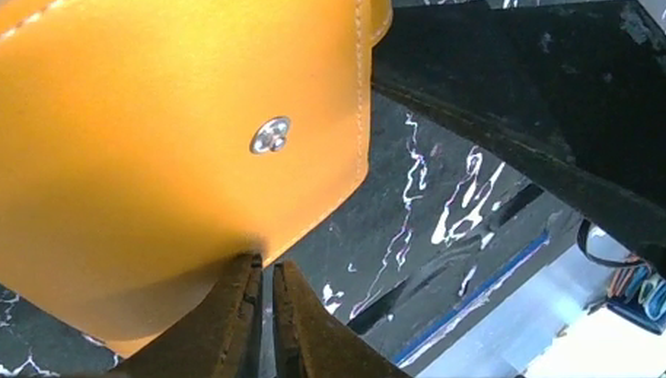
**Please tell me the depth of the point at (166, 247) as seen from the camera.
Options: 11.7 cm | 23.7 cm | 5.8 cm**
11.7 cm

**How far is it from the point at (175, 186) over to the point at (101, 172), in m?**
0.017 m

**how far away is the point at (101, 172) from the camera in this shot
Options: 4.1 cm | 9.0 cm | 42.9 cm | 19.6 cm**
9.0 cm

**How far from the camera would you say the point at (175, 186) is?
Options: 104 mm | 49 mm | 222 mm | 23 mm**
104 mm

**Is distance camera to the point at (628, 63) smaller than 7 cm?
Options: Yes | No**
No

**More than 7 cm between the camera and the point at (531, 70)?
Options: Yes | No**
Yes

